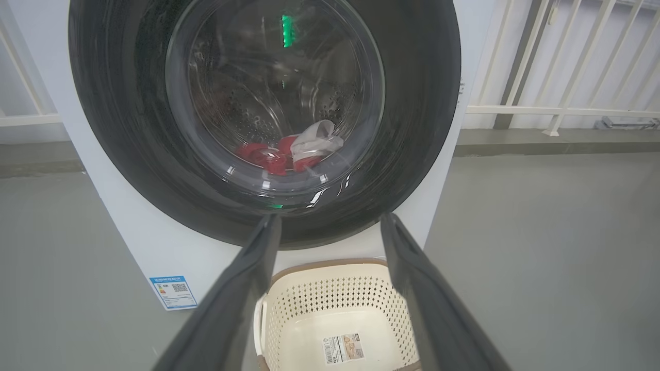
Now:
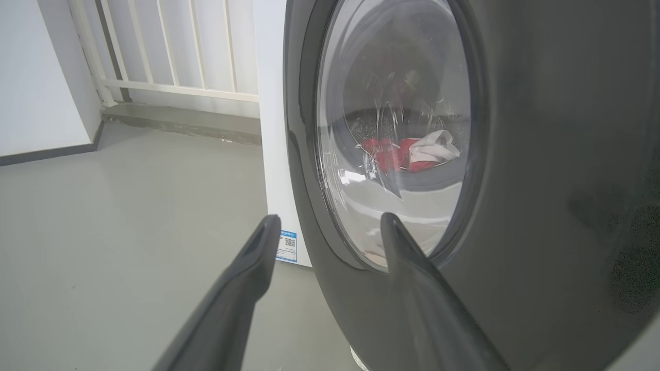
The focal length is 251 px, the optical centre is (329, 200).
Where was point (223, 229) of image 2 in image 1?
[97, 290]
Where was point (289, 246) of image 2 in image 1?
[181, 291]
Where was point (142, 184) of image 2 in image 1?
out of view
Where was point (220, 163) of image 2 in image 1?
[85, 204]
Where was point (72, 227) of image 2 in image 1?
out of view
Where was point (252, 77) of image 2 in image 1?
hidden
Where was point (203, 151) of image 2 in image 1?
[61, 193]
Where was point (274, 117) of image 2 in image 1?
[94, 146]
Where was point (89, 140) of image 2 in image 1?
out of view
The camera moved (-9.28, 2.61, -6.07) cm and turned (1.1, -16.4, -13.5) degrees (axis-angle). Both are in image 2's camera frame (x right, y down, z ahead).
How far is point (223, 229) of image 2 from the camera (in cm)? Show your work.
Same point in image 1: (97, 290)
Lens distortion: too large to triangulate
Depth ≈ 85.3 cm
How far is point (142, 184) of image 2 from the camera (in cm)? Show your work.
Same point in image 1: out of view, so can't triangulate
Depth ≈ 106.3 cm
